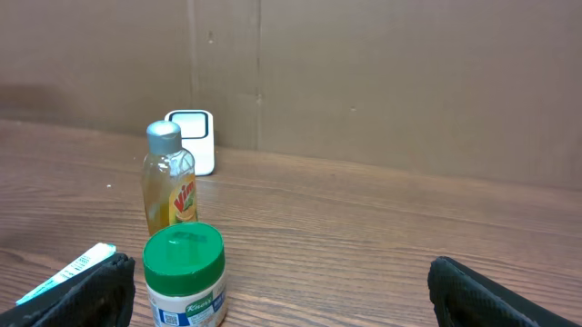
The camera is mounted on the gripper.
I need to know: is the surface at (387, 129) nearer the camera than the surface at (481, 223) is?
no

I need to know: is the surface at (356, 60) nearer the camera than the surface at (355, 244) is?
no

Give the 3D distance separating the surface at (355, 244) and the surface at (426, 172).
0.308 metres

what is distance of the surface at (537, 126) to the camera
0.536 metres

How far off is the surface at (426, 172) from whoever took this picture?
0.611 metres

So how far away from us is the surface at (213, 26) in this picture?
0.574 metres

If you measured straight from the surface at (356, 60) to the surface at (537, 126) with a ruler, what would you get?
0.355 metres

